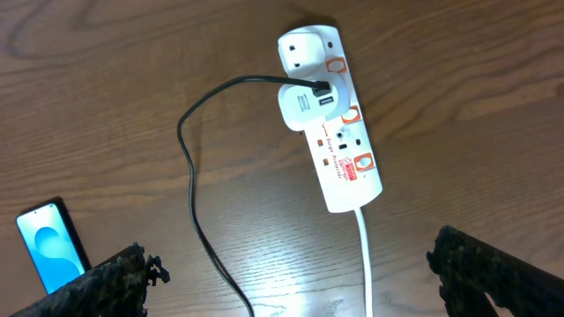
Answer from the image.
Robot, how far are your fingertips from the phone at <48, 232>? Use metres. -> 0.437 meters
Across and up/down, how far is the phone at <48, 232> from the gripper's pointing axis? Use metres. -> 0.319 meters to the left; 0.183 meters down
